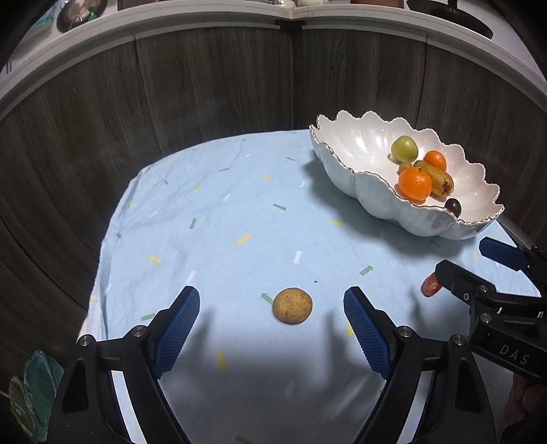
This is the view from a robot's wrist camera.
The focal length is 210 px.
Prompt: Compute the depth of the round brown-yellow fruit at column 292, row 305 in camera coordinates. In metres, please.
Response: I'd estimate 0.134 m.

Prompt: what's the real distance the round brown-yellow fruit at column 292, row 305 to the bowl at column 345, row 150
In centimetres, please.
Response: Just about 26.0 cm.

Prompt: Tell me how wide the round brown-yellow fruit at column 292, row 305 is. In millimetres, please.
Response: Roughly 28 mm.

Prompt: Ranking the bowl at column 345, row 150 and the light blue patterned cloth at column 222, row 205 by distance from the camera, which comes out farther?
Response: The bowl lies farther out.

